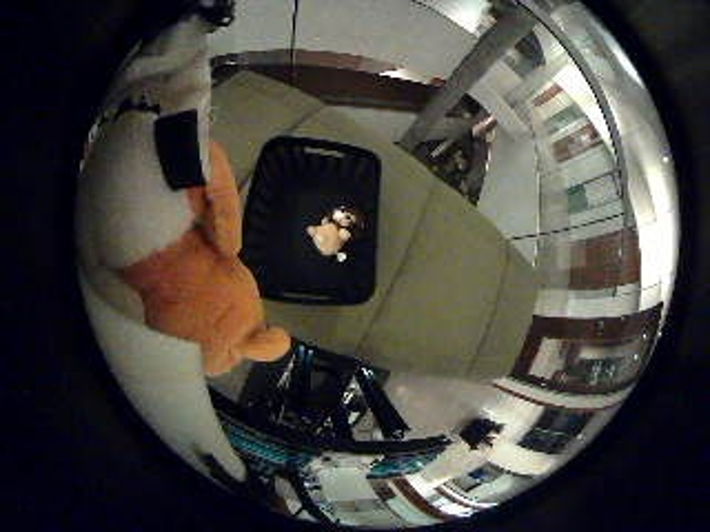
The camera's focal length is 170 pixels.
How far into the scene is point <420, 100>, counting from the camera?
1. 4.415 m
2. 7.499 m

1

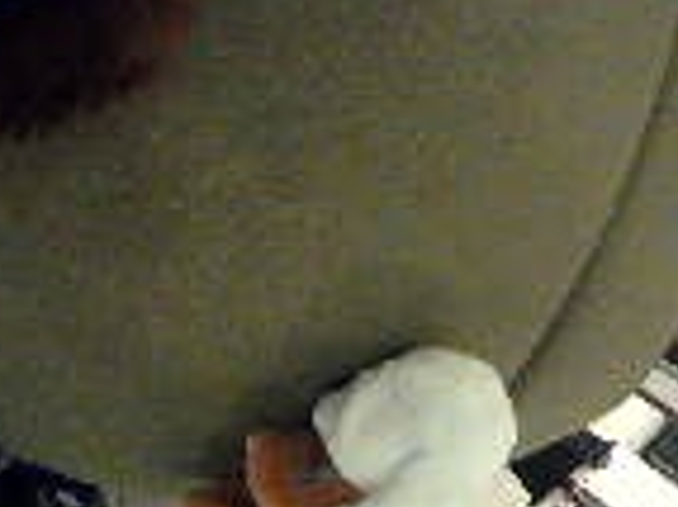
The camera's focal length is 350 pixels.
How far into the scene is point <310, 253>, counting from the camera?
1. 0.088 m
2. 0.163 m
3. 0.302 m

2

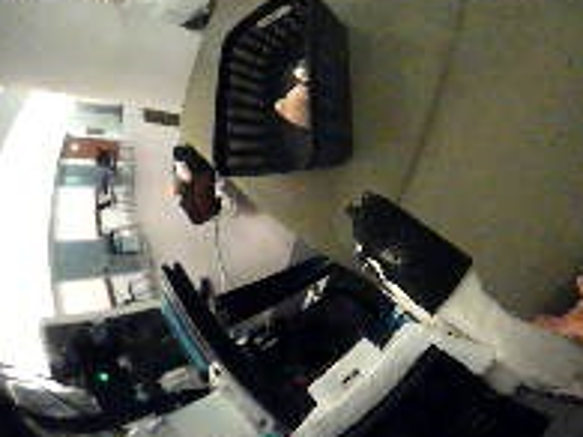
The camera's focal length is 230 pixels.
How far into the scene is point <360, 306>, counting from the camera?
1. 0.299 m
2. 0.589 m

2

